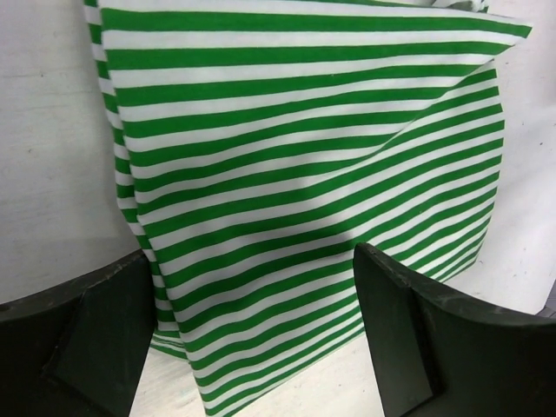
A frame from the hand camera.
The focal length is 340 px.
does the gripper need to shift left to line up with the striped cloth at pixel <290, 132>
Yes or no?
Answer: no
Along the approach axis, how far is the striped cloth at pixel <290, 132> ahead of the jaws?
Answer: Projected onto the approach axis, the distance from the fingertips to the striped cloth at pixel <290, 132> comes to 2.7 cm.
